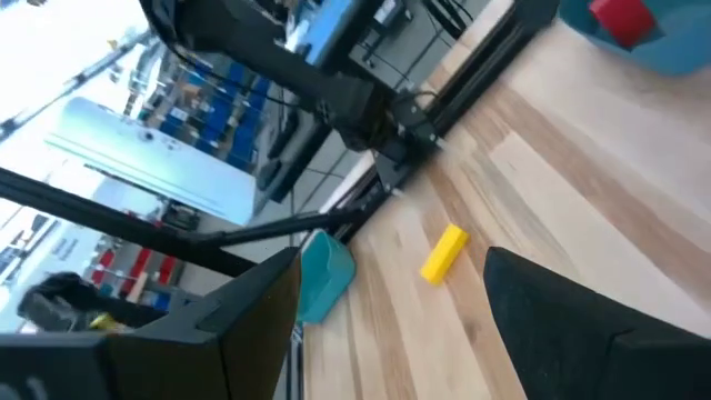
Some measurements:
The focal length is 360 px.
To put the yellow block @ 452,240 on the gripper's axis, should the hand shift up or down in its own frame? In the gripper's own frame, the vertical direction toward the yellow block @ 452,240 is down.
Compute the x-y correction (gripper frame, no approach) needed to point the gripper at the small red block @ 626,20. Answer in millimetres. Aligning the claw with the small red block @ 626,20 in the end effector's frame takes 240 millimetres right and 99 millimetres up.
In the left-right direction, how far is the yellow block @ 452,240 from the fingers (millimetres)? The arm's lateral step to align the jaws with the yellow block @ 452,240 is 101 millimetres right.
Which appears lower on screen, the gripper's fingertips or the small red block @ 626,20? The gripper's fingertips are lower in the picture.
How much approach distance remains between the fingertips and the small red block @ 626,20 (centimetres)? In the pointing direction, the distance still to close between the jaws and the small red block @ 626,20 is 28.1 centimetres.
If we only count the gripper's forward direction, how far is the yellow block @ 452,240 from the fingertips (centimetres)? Along where the gripper points, the separation between its tips and the yellow block @ 452,240 is 29.6 centimetres.
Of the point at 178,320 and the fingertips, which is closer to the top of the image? The fingertips are nearer the top of the image than the point at 178,320.
